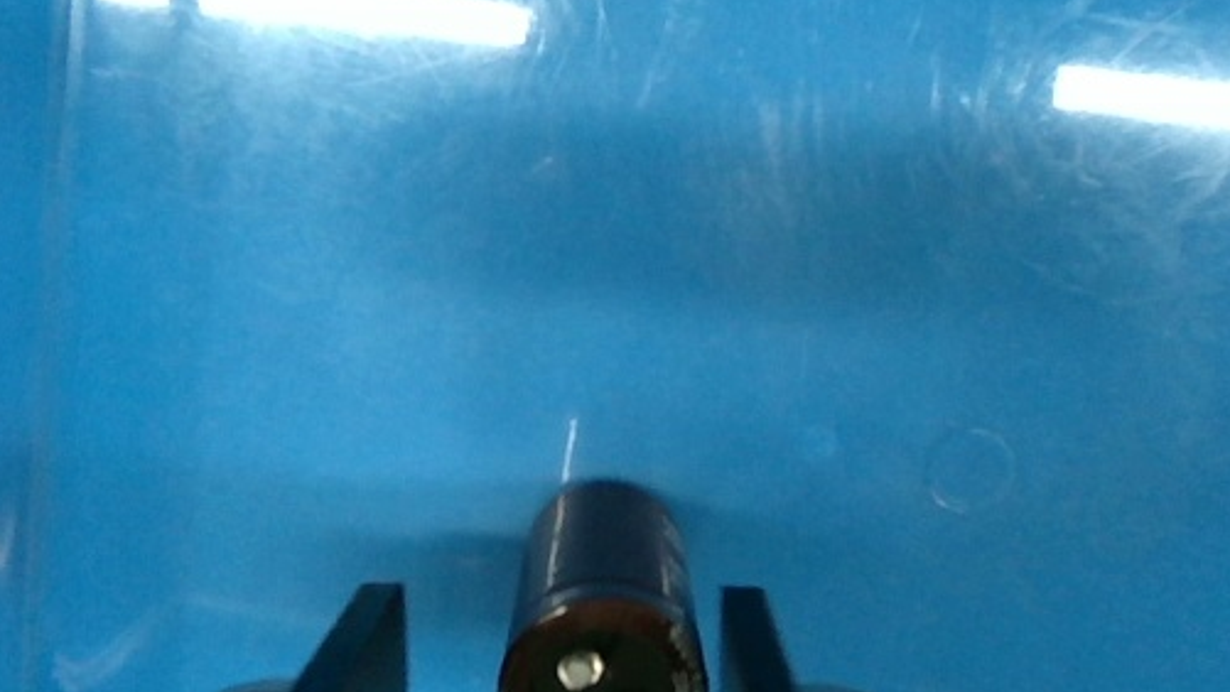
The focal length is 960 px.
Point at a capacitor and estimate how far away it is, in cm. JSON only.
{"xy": [605, 624], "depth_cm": 13.5}
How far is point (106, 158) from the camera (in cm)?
16.5
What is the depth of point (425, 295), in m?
0.17
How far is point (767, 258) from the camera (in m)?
0.17
